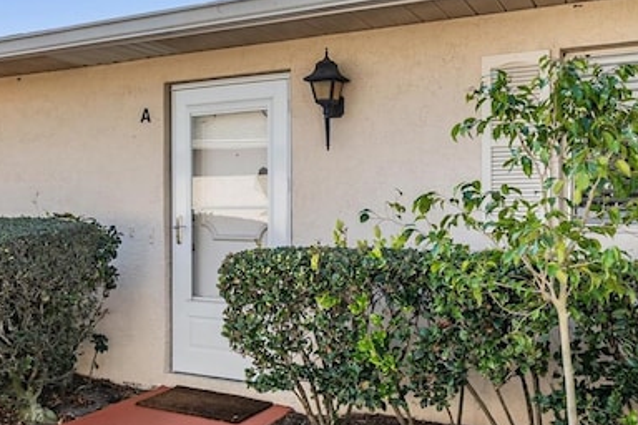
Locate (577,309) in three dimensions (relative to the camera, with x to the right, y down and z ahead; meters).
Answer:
(1.14, 0.44, 2.90)

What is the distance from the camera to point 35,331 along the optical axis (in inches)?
149

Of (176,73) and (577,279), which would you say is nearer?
(577,279)

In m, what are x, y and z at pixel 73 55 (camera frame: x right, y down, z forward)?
(-1.88, -1.21, 4.65)

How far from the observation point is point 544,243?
2.24m

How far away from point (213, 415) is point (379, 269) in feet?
5.49

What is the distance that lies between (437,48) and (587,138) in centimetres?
187

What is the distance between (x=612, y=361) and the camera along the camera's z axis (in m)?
3.09

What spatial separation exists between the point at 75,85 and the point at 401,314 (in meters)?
3.45

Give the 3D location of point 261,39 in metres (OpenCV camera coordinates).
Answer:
(-0.40, -1.20, 4.33)

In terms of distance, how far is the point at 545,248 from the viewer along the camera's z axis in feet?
7.34

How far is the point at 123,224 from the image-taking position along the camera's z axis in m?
4.91

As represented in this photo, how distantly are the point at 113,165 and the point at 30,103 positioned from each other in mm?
1082

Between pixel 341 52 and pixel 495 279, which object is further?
pixel 341 52

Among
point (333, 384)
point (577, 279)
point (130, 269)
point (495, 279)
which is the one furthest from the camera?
point (130, 269)

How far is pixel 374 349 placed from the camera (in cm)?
320

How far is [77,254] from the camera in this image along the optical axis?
13.4 ft

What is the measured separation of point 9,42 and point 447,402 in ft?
12.9

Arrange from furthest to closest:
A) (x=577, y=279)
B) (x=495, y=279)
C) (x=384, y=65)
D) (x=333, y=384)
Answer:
(x=384, y=65) > (x=333, y=384) > (x=495, y=279) > (x=577, y=279)

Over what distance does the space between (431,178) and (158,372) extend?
259 cm

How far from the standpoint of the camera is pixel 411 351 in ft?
10.7

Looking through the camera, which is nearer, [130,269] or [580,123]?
[580,123]

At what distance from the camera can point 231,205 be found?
15.4 feet
